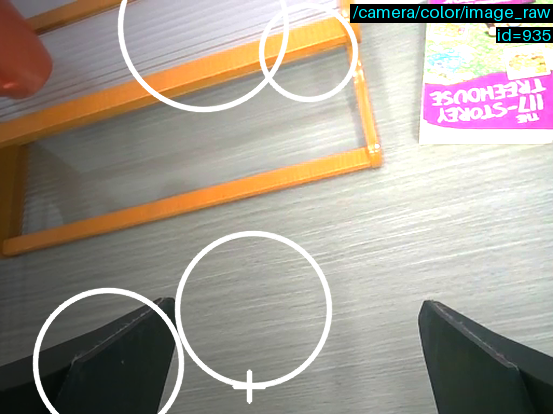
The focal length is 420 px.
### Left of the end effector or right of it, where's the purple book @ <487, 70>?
Right.

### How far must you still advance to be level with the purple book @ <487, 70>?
34.5 cm.

